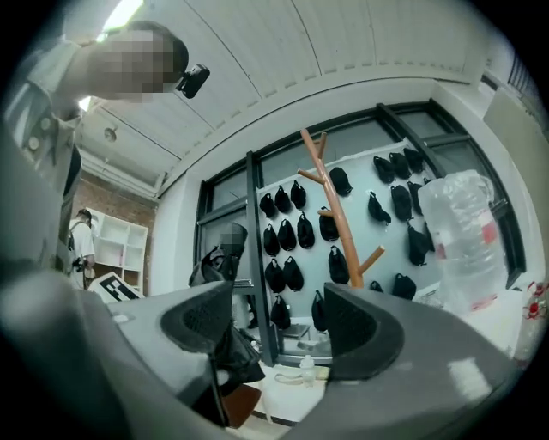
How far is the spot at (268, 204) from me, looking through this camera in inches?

46.9 inches, roughly.

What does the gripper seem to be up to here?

It seems to be held up near a wooden stand with pegs, with nothing clearly gripped yet.

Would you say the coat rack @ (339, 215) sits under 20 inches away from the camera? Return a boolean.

true

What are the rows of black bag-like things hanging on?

They're hanging on a pale panel in front of the dark-framed window.

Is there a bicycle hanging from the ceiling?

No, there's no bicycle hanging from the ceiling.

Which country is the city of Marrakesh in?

Marrakesh is in Morocco.

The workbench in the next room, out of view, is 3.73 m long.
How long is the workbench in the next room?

The workbench in the next room is 3.73 m long.

